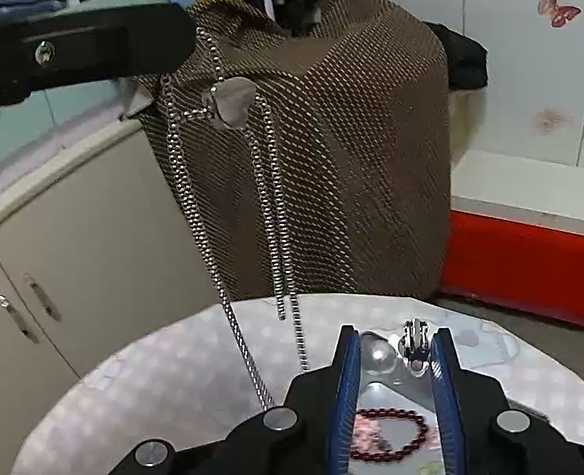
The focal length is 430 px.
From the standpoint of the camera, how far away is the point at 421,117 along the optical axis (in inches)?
32.97

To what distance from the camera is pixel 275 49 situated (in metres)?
0.783

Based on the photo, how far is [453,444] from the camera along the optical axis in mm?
74

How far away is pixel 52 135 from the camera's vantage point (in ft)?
2.660

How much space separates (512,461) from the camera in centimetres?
6.4

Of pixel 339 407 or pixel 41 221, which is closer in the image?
pixel 339 407

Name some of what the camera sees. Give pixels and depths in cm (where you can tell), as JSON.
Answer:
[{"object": "earring", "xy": [416, 340], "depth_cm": 12.8}, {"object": "dark red bead bracelet", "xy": [394, 430]}, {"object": "chain", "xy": [279, 188]}, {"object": "worktop", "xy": [132, 406], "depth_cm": 36.0}]

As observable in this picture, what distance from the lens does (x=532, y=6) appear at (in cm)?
90.4

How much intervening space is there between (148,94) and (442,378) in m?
0.910

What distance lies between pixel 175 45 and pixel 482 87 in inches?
44.21

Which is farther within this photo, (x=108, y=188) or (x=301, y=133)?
(x=108, y=188)

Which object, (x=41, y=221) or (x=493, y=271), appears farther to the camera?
(x=493, y=271)

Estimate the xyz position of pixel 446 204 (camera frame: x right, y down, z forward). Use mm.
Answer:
(385, -84, 1017)

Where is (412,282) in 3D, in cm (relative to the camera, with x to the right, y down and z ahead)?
(28.6, 10.8, 98.5)

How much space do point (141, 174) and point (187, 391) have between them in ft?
2.189

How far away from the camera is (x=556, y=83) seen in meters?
0.986

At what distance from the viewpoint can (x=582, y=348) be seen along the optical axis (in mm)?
981

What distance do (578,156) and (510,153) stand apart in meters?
0.223
